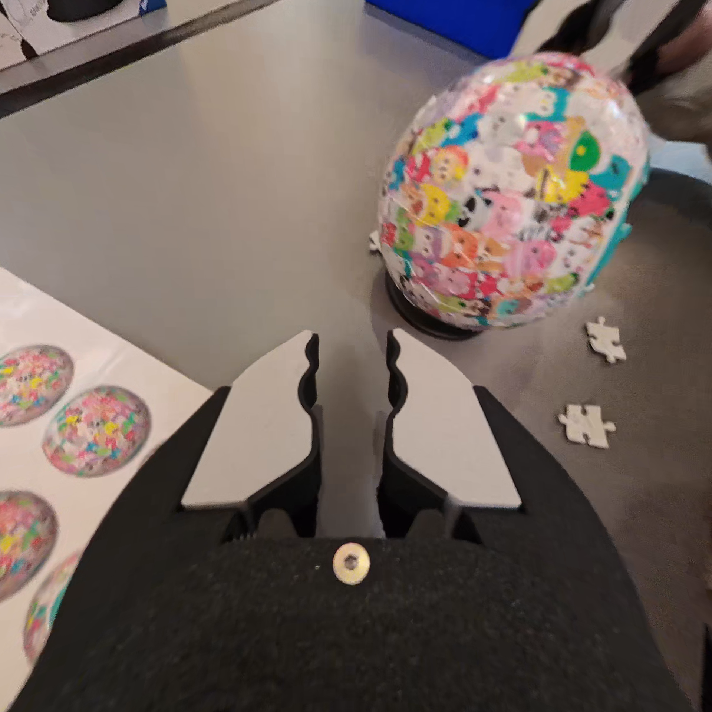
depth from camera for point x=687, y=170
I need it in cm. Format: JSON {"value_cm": 36.1}
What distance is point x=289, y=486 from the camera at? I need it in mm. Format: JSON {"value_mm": 67}
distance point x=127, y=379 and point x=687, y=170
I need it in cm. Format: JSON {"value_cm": 61.2}
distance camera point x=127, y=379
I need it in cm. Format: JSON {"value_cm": 17.0}
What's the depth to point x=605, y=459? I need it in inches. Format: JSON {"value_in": 7.9}
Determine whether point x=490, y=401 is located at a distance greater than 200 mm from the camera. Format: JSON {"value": false}
